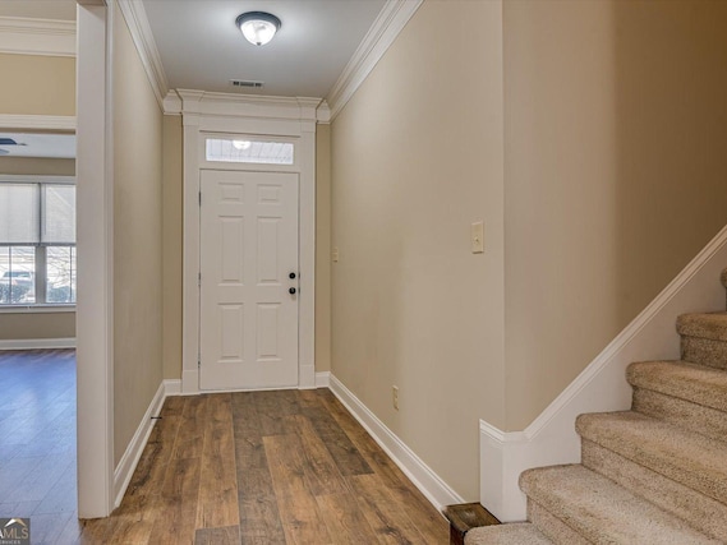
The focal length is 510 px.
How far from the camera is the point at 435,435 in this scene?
2.38m

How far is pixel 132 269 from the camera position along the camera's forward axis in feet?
9.27

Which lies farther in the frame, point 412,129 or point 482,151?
point 412,129

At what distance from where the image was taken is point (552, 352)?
1.88 meters

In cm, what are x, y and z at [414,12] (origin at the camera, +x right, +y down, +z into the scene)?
(26, -135, 264)

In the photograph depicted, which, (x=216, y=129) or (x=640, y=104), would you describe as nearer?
(x=640, y=104)

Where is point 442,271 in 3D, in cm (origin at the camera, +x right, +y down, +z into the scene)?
(36, -1, 230)

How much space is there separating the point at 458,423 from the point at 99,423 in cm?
156

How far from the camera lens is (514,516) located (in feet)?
5.96

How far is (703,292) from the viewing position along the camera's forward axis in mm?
2100

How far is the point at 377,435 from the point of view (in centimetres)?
320

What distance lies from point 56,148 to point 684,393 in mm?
6965

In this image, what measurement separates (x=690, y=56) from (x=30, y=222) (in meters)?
7.40

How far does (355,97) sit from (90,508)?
3066 millimetres

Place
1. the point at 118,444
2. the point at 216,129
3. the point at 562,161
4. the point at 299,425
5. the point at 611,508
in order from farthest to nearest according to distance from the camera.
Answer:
the point at 216,129 → the point at 299,425 → the point at 118,444 → the point at 562,161 → the point at 611,508

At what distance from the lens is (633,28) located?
200cm

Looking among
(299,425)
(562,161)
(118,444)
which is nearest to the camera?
(562,161)

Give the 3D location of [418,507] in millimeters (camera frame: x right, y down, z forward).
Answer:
(251, 1078, 2327)

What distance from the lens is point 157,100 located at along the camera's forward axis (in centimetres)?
395

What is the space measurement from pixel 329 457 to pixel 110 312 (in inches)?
57.4

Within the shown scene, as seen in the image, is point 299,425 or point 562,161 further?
point 299,425

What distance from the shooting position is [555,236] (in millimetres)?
1867

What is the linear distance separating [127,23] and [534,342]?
102 inches
